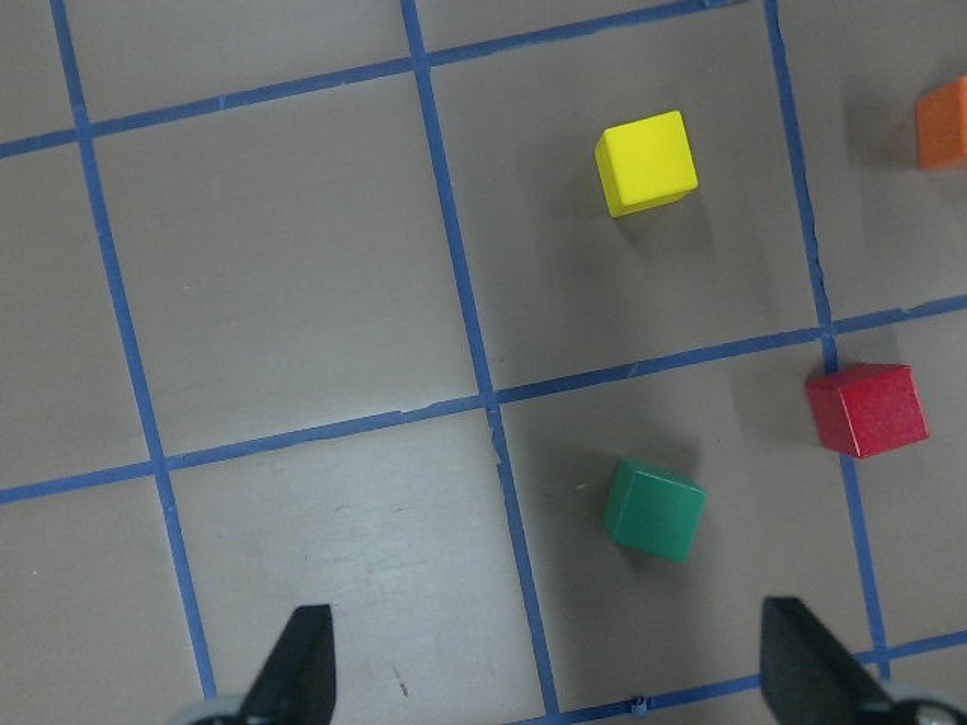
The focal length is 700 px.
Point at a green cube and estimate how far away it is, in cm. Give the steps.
Location: (653, 512)
Edge pixels: (609, 497), (696, 523)
Apparent size = √((696 - 609)² + (523 - 497)²) = 91 px
Actual size ≈ 5.8 cm
Depth = focal length × actual size / apparent size = 700 × 5.8 / 91 = 44.6 cm
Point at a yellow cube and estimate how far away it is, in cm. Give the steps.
Location: (645, 166)
Edge pixels: (601, 176), (690, 151)
Apparent size = √((690 - 601)² + (176 - 151)²) = 92 px
Actual size ≈ 5.8 cm
Depth = focal length × actual size / apparent size = 700 × 5.8 / 92 = 44.1 cm
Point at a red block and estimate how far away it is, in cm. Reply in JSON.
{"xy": [868, 411], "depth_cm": 44.6}
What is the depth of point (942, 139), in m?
0.46
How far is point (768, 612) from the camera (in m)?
0.14
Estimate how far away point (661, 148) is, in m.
0.44
